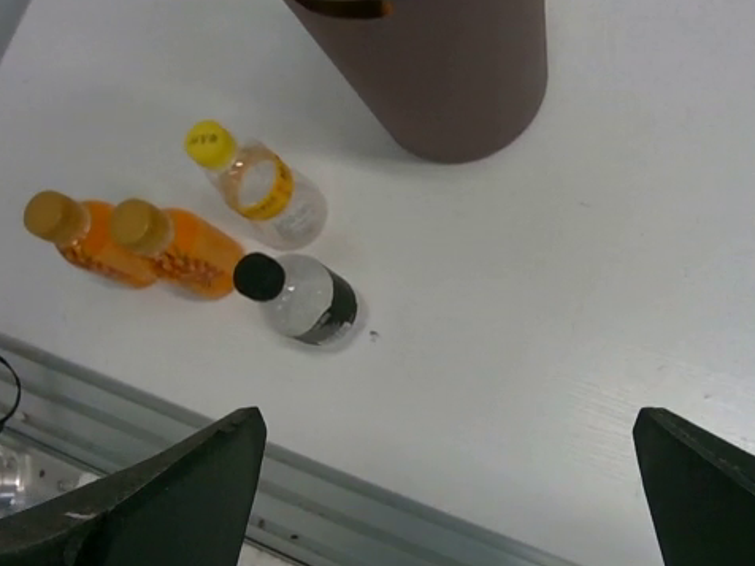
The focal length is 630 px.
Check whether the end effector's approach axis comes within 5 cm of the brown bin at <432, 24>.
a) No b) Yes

b

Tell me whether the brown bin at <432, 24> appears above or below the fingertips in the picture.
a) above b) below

a

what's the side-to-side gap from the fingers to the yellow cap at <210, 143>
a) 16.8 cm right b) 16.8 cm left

b

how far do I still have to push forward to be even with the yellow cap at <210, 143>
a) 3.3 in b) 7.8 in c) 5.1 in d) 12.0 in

d

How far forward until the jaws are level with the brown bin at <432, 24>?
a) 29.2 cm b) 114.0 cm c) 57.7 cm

a

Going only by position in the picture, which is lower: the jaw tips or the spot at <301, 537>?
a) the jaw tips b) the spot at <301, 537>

b

